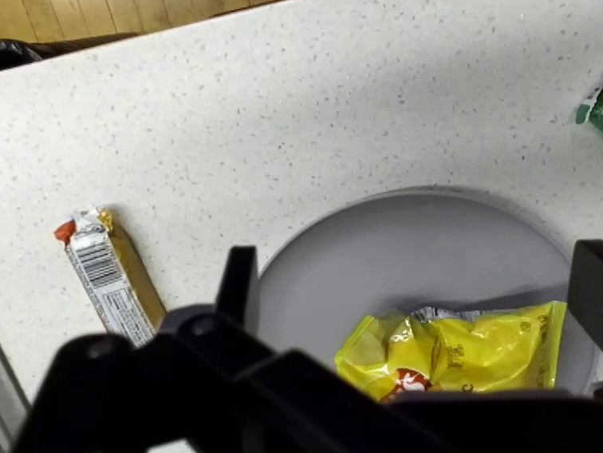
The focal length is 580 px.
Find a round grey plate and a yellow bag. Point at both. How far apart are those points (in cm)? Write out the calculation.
Round grey plate: at (415, 248), depth: about 41.7 cm
Yellow bag: at (432, 349), depth: about 39.8 cm
Offset across the image: about 6.8 cm
Depth offset = 41.7 - 39.8 = 1.9 cm
Distance = sqrt(offset across the image^2 + depth offset^2) = sqrt(6.8^2 + 1.9^2) = 7.1 cm
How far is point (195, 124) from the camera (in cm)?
39.8
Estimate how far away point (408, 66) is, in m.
0.37
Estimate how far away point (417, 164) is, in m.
0.40
